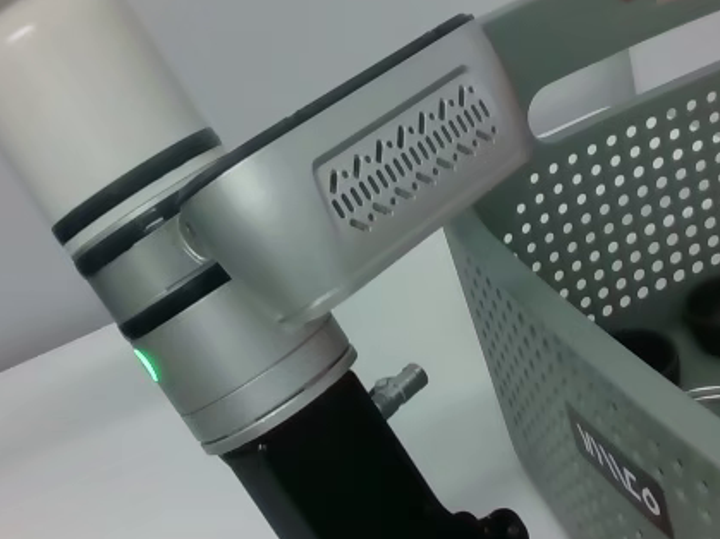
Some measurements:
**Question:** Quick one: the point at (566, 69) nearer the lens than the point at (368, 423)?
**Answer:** No.

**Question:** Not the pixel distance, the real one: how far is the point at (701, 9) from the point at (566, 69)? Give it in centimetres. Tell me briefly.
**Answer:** Roughly 6.6 centimeters in a straight line.

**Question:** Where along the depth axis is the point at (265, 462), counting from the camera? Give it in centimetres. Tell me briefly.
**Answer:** Roughly 29.7 centimeters.

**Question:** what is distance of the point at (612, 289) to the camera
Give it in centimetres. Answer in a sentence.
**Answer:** It's 50.5 centimeters away.

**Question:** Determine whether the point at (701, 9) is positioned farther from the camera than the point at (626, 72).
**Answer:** No.

